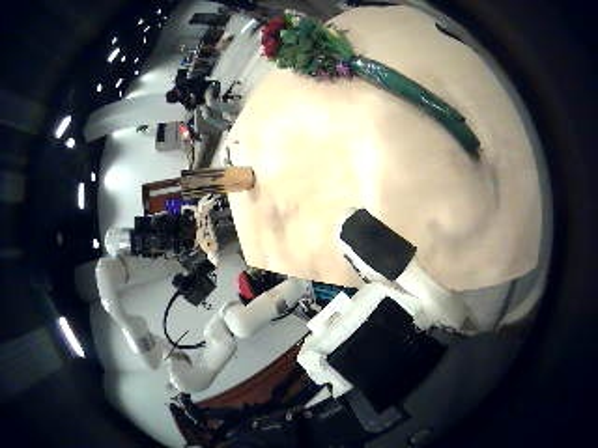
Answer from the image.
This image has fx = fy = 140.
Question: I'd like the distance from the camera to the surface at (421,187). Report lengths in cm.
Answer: 19.9 cm

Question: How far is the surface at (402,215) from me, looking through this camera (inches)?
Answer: 9.2 in

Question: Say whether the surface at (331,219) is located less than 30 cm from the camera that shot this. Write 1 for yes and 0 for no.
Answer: 0

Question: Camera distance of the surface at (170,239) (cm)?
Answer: 25.0 cm

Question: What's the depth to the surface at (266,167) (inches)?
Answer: 20.4 in

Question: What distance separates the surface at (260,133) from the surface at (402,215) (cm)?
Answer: 54.8 cm

